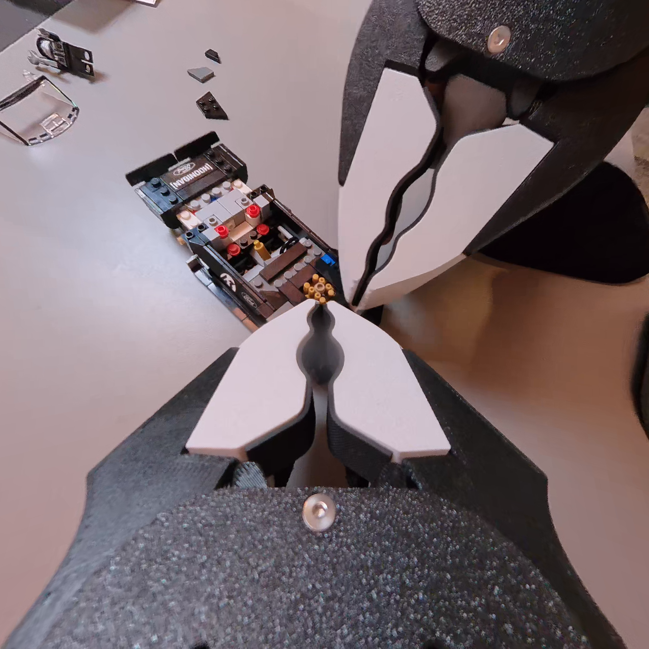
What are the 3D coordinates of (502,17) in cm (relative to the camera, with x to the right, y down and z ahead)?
(5.1, -8.9, 7.9)

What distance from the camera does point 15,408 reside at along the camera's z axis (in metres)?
0.14

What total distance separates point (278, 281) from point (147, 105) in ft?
0.66

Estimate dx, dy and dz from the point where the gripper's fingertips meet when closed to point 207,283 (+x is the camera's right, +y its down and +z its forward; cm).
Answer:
(-7.3, -1.7, 3.0)

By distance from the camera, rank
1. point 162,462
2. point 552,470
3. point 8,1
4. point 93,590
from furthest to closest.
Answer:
point 8,1, point 552,470, point 162,462, point 93,590

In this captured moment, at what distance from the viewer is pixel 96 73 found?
0.22m

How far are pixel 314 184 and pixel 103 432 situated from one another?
21.2 cm

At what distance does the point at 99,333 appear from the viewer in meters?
0.15

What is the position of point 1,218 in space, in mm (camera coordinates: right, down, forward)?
(-201, -66, 169)

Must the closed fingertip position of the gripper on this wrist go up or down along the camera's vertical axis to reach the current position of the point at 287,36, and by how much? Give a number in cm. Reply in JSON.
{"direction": "up", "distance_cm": 28.4}

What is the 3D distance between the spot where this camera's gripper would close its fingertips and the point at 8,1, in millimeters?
392

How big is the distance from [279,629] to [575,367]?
9.60 inches

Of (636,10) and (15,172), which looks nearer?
(636,10)

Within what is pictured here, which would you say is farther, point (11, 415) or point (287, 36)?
point (287, 36)

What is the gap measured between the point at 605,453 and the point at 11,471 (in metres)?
0.33

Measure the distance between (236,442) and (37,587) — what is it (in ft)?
0.47

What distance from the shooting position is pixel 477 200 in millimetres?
100

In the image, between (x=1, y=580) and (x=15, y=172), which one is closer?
(x=1, y=580)

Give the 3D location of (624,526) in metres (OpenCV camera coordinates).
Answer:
(0.178, 0.120, 0.162)

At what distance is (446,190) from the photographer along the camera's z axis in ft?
0.34

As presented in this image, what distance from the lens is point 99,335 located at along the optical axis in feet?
0.51

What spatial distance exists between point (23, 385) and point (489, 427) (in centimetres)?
21.1

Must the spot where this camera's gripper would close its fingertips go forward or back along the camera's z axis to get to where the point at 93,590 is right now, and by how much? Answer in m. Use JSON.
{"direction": "back", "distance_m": 0.104}

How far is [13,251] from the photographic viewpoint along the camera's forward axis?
0.536 feet

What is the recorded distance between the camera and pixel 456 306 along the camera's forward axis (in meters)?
0.20

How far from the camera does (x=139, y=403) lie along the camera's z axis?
0.480 ft

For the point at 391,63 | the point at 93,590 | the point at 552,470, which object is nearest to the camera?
the point at 93,590
